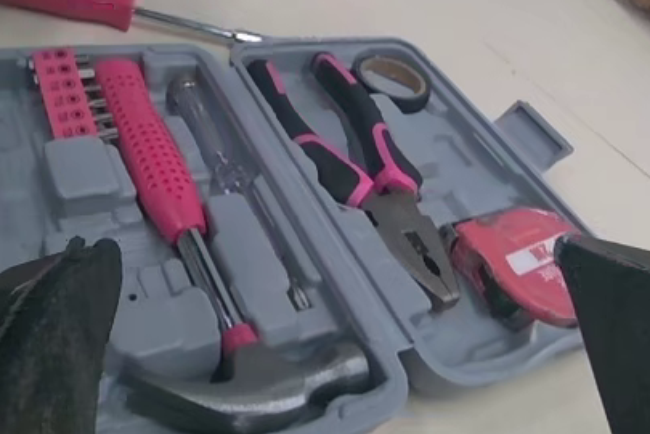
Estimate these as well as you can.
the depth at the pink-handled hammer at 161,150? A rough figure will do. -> 24cm
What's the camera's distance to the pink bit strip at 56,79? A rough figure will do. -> 26cm
